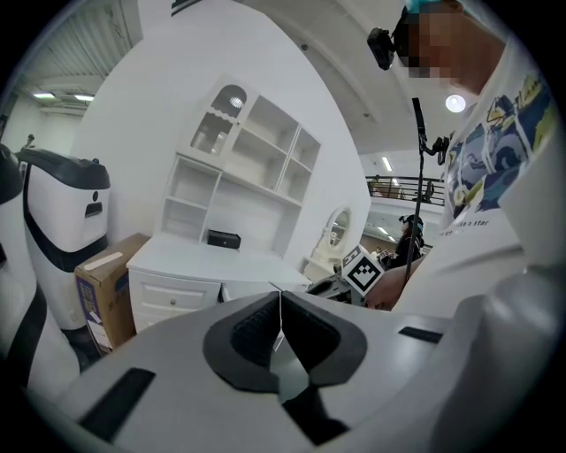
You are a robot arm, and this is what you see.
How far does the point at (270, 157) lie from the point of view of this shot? 41.7 in
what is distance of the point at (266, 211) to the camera 47.5 in
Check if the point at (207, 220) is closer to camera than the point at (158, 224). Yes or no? no
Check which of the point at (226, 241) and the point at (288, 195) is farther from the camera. the point at (288, 195)
